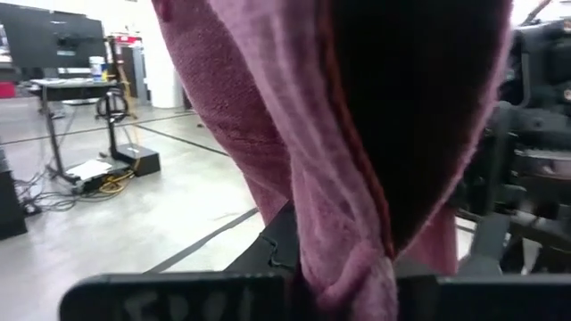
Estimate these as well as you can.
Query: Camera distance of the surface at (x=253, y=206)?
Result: 280.8 cm
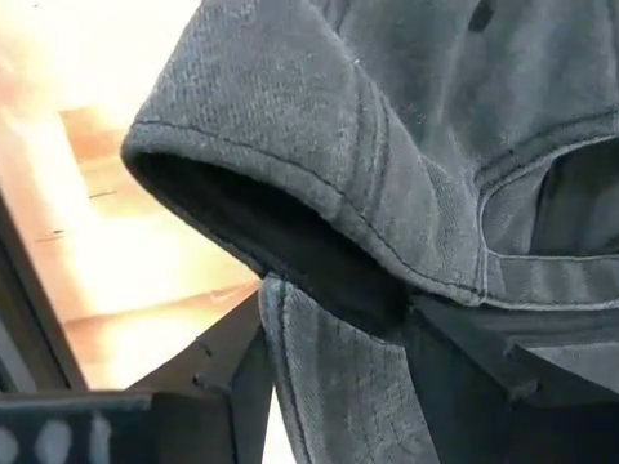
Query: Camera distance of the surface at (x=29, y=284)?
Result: 14.7 cm
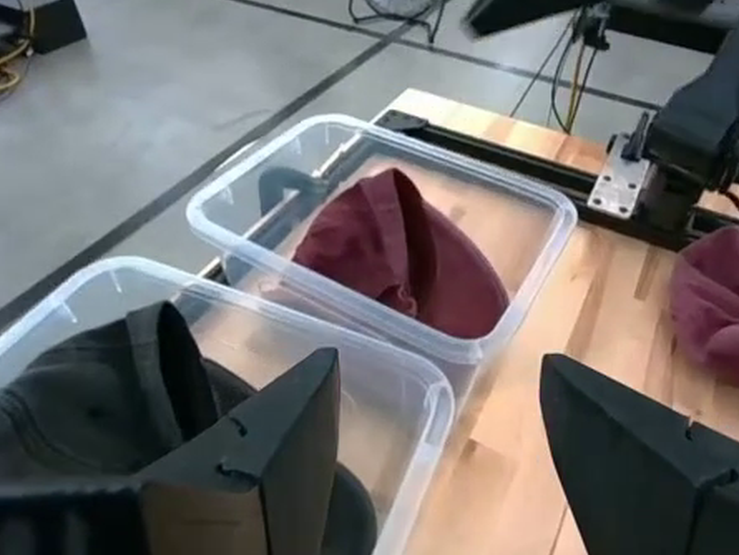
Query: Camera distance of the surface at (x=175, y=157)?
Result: 231.7 cm
